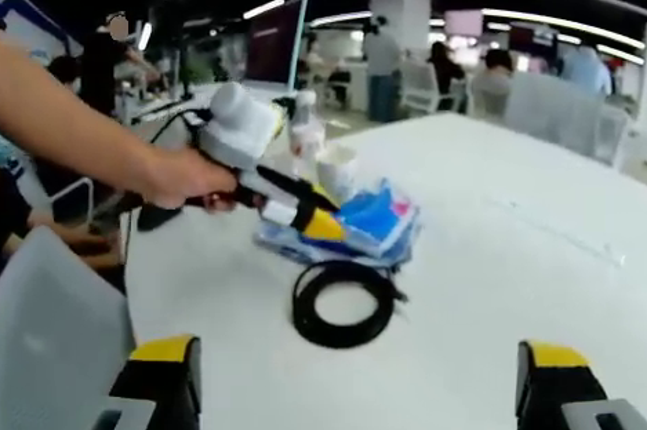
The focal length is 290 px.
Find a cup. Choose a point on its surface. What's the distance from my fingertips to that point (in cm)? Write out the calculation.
Where the fingertips would meet: pixel (378, 332), depth ≈ 12.8 cm
Cup: pixel (342, 182), depth ≈ 46.0 cm
Forward = object depth − fingertip depth = 46.0 − 12.8 = 33.2 cm
Right of the fingertips ≈ -2.8 cm
Down from the fingertips ≈ -10.4 cm
Straight-line distance = √(forward² + right² + down²) = √(33.2² + (-2.8)² + (-10.4)²) = 34.9 cm
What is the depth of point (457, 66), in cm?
270.9
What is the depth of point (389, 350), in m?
0.254
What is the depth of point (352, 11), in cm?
443.4
